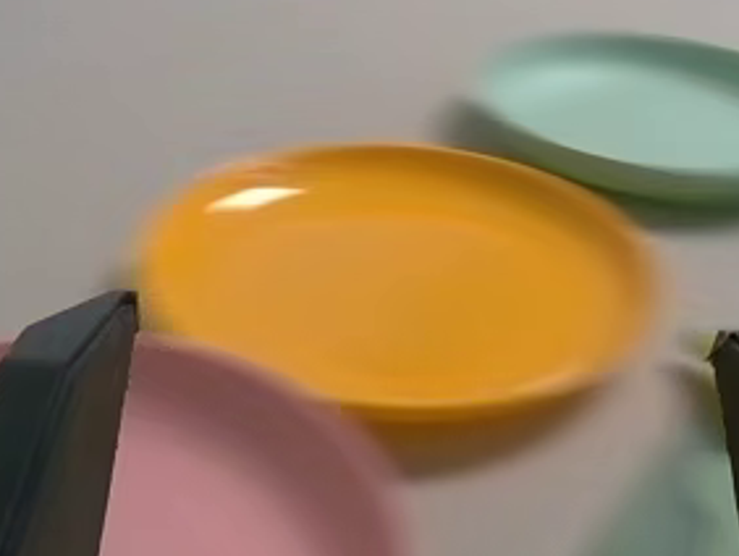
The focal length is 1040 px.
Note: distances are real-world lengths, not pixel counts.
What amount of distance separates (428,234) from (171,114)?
16.7 cm

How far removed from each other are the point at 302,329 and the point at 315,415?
57 millimetres

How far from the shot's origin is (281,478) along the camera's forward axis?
303 millimetres

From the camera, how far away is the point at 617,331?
0.37 meters

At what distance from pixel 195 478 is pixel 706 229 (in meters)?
0.26

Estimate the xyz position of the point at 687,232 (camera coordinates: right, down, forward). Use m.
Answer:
(0.136, -0.019, 0.446)

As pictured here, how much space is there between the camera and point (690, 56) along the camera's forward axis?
58.5cm

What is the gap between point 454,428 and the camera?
33.3 cm

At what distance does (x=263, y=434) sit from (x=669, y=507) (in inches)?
4.84

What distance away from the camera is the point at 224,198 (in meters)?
0.44

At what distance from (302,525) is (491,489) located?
0.06 metres

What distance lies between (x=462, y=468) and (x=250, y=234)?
14.9 cm

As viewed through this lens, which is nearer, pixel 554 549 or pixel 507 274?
pixel 554 549

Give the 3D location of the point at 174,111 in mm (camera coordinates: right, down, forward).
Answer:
(-98, -84, 521)

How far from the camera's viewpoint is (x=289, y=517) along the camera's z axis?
292 mm

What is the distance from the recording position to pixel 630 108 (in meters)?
0.55

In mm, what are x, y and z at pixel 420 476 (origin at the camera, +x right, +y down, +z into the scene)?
(15, 60, 316)

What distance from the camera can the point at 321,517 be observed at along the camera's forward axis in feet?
0.96

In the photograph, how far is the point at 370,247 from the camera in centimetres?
41.7

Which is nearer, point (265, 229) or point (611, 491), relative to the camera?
point (611, 491)
